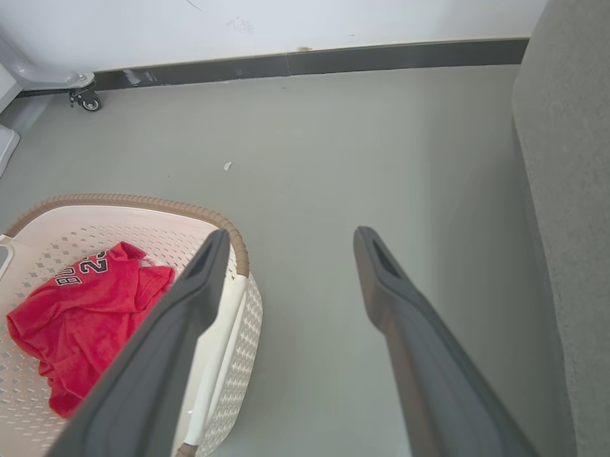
Q1. How much farther from the camera is pixel (16, 183) than pixel (403, 348) (cm)?
A1. The range offset of pixel (16, 183) beyond pixel (403, 348) is 48.4 cm.

Q2. Camera-to-pixel (298, 259) range (cm)?
A2. The z-distance from the camera to pixel (298, 259) is 40.9 cm.

Q3. I need to know: is pixel (586, 289) nearer the camera than pixel (518, 81) is? Answer yes or no.
A3. yes

Q4. Depth reading at pixel (82, 98) (cm)?
A4. The depth of pixel (82, 98) is 60.6 cm.

Q5. From pixel (298, 259), how far is pixel (335, 442) (cm)?
A5. Measured in 3D, the distance from pixel (298, 259) to pixel (335, 442) is 20.1 cm.

Q6. In this picture, how far from the camera is pixel (335, 442) (cm)?
A6. The estimated depth of pixel (335, 442) from the camera is 30.8 cm.

Q7. Estimate the distance that separates pixel (16, 183) and pixel (82, 98). Report lengths in cm.
A7. Pixel (82, 98) lies at a distance from pixel (16, 183) of about 21.8 cm.

Q8. Based on this photo, what's the distance between pixel (586, 289) and pixel (518, 81) (cm)?
A8. The distance separating pixel (586, 289) and pixel (518, 81) is roughly 23.3 cm.

